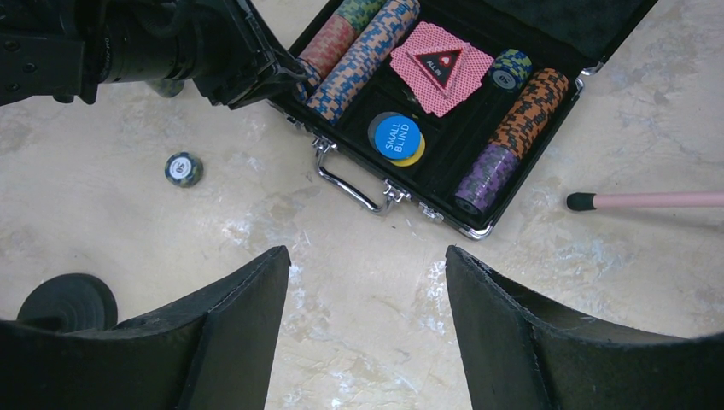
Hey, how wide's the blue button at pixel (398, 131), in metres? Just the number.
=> 0.049
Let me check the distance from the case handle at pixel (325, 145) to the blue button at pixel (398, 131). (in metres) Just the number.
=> 0.080
